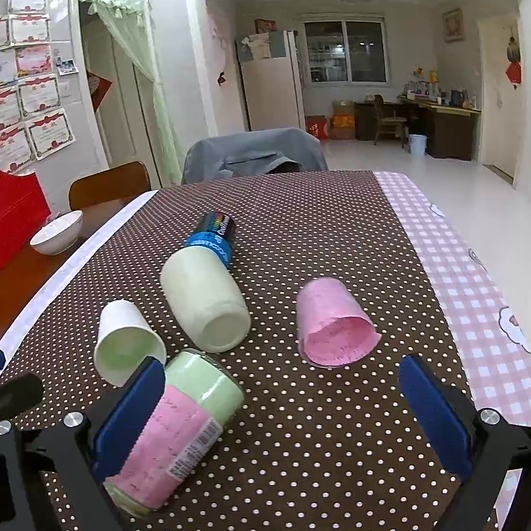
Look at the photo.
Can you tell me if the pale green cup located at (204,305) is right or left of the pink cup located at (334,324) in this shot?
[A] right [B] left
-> B
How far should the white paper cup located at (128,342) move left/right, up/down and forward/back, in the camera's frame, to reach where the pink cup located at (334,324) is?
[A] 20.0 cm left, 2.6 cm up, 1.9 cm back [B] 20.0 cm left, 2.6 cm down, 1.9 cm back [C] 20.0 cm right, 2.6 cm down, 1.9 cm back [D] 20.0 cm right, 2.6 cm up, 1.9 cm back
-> D
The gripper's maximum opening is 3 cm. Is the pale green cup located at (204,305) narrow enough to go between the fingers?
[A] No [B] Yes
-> A
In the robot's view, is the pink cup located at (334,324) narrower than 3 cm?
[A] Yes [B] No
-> B
